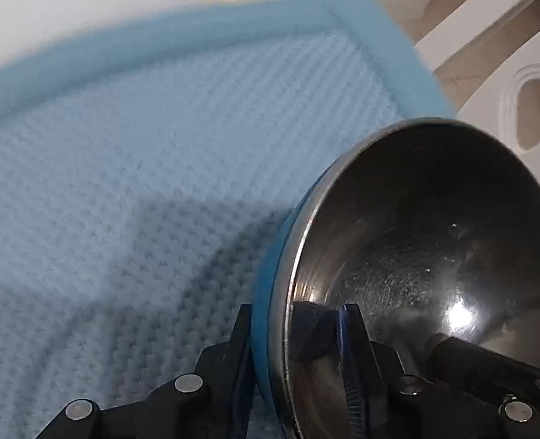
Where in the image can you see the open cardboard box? I can't answer that: there isn't an open cardboard box in the photo.
What distance separates the spot at (20, 3) from the camera? Somewhere near 0.164 m.
